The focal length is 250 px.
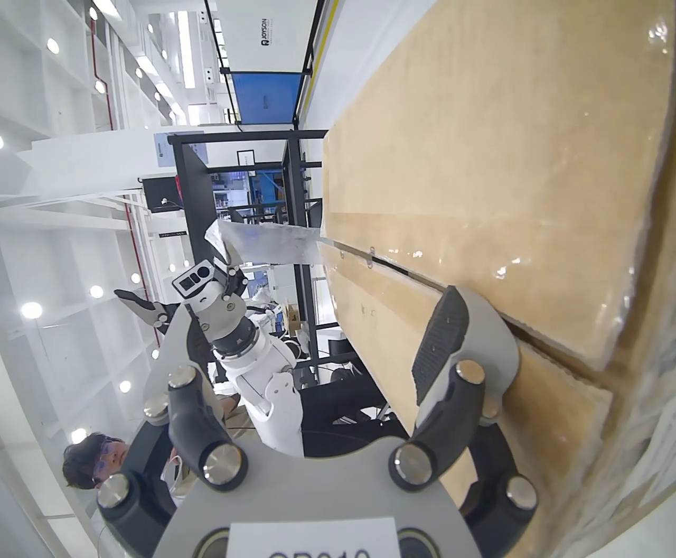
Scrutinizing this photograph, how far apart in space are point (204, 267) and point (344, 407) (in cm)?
76.0

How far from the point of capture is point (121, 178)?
316.0 cm

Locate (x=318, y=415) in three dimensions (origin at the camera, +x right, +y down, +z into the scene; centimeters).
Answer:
(-4.2, 47.9, 89.7)

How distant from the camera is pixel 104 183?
124.30 inches

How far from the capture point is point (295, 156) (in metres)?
0.80

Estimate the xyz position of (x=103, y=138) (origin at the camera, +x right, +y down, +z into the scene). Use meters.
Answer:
(-2.783, -1.731, 2.975)

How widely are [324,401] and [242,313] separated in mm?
697

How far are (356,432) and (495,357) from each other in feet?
3.02

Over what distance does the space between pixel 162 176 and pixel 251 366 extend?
150.58 inches

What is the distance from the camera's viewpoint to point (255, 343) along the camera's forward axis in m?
0.36

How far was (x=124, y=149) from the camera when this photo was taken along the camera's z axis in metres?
3.05

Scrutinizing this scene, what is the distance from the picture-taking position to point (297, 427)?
41.5 centimetres

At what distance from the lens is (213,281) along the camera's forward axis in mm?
329

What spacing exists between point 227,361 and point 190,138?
66.5cm

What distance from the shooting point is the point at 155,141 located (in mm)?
3069

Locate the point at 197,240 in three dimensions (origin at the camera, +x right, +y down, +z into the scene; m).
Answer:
(-0.411, -0.115, 0.792)

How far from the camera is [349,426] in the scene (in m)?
0.89

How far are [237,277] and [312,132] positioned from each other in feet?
2.03
